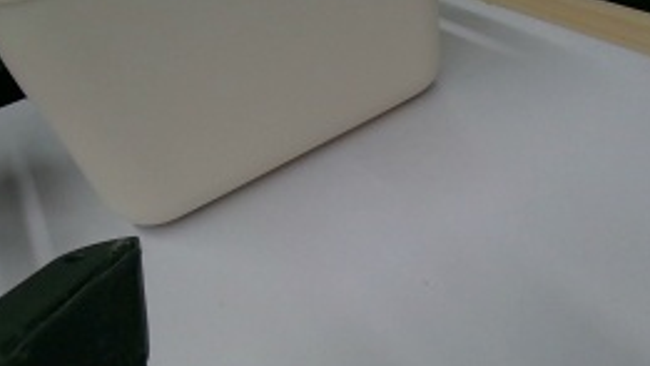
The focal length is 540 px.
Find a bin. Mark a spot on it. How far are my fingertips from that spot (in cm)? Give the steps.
Where the fingertips would meet: at (397, 245), depth ≈ 11.2 cm
Bin: at (227, 53), depth ≈ 27.8 cm
Forward = object depth - fingertip depth = 27.8 - 11.2 = 16.6 cm
Right of the fingertips ≈ -7.4 cm
Down from the fingertips ≈ -8.9 cm
Straight-line distance = √(forward² + right² + down²) = √(16.6² + (-7.4)² + (-8.9)²) = 20.2 cm
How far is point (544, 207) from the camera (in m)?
0.283
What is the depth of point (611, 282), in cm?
24.1
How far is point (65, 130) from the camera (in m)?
0.268
